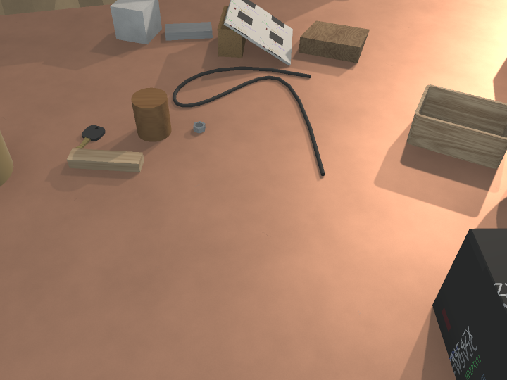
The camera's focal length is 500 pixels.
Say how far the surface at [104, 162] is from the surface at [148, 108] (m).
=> Roughly 0.073 m.
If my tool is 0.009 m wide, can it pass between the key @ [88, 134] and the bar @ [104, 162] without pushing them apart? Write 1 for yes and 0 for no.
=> 0
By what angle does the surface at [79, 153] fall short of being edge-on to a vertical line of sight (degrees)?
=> Roughly 90°.
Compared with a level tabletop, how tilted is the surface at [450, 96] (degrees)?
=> Roughly 90°.
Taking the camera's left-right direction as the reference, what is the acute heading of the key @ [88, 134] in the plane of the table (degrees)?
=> Roughly 69°.
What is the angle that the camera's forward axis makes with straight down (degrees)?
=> Roughly 45°.
